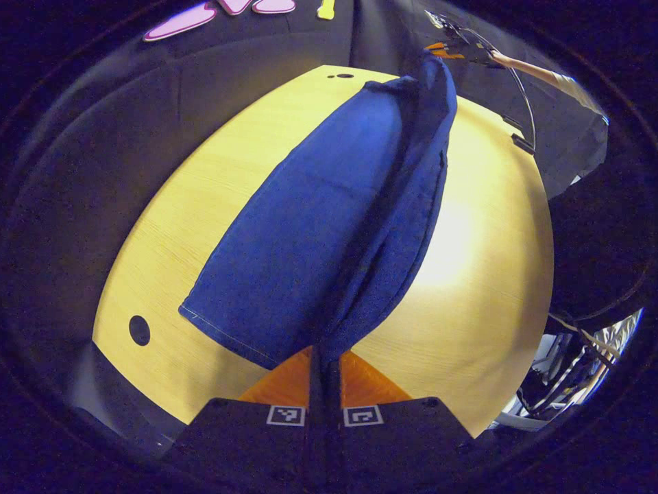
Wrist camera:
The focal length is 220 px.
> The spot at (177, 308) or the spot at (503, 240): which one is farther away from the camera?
the spot at (503, 240)
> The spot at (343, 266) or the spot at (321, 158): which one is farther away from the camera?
the spot at (321, 158)
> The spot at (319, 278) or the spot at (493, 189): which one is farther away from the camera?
the spot at (493, 189)
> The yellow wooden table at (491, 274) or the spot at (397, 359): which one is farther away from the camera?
the yellow wooden table at (491, 274)
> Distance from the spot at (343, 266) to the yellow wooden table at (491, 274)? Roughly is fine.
about 9 inches
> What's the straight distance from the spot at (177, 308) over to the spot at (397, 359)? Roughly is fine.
about 12 inches
